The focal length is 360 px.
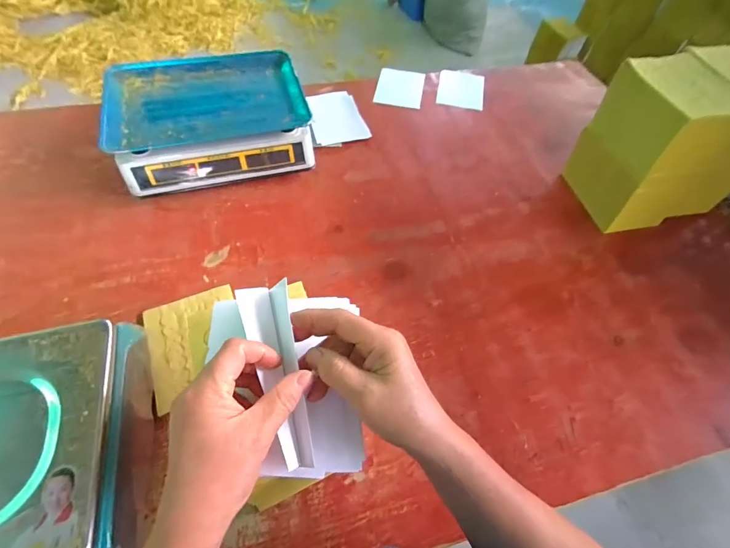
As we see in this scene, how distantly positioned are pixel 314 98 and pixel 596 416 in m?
0.78

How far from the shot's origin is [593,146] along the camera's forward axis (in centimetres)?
64.2

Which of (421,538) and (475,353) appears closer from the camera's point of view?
(421,538)

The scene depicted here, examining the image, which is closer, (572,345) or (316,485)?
(316,485)

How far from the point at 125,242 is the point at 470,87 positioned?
807 millimetres

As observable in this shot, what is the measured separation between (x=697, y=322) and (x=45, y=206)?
1.08 m

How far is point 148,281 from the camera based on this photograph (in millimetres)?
547

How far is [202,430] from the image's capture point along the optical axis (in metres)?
0.23

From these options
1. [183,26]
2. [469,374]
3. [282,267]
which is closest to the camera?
[469,374]

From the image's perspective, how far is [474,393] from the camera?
485mm

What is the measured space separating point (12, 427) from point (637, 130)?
2.853 ft

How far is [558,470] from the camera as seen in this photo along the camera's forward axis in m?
0.44

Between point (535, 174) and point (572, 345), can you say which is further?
point (535, 174)

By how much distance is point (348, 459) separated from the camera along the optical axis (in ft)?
0.96

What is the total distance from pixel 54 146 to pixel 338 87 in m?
0.59

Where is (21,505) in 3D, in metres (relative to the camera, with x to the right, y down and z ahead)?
(-0.304, 0.205, 0.315)

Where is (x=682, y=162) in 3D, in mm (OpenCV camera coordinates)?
(586, -206, 657)

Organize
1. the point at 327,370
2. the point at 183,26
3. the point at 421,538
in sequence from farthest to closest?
the point at 183,26
the point at 421,538
the point at 327,370

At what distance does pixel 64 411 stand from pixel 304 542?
0.934 feet

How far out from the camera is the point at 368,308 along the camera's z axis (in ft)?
1.80

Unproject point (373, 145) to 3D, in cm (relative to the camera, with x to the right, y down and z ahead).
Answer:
(1.9, -26.9, 74.2)

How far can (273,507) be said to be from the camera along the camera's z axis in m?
0.41

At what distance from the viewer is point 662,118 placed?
1.641 feet
